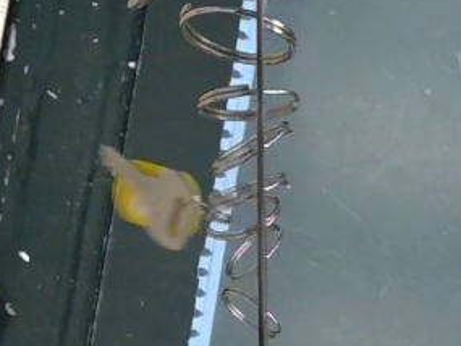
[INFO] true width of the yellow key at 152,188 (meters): 0.032
